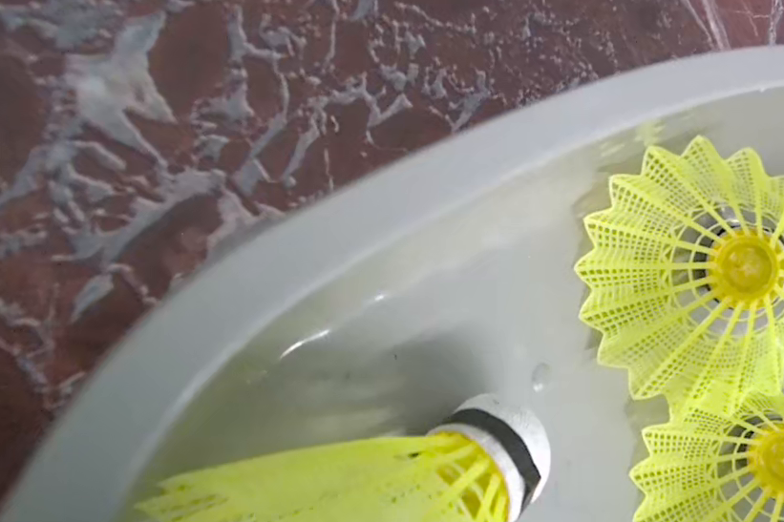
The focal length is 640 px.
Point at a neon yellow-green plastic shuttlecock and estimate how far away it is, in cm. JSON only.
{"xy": [702, 274], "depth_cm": 17.5}
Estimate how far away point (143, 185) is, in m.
0.122
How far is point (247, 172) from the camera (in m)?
0.133
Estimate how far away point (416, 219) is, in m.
0.083
